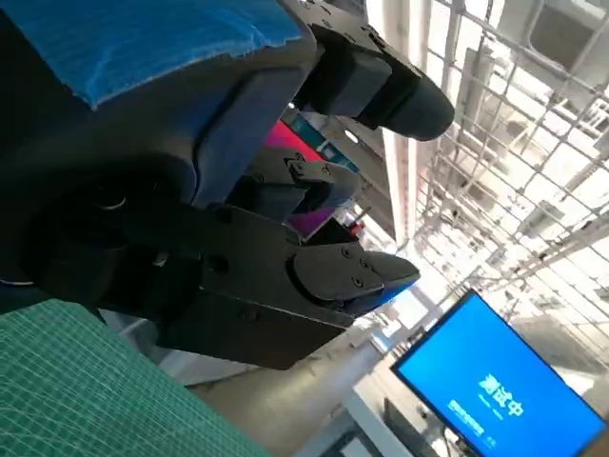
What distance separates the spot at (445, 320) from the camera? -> approximately 108 centimetres
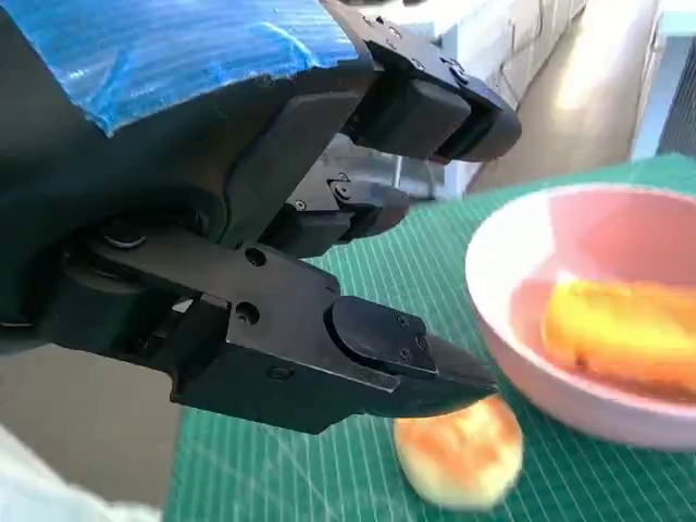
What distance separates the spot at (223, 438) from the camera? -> approximately 32 centimetres
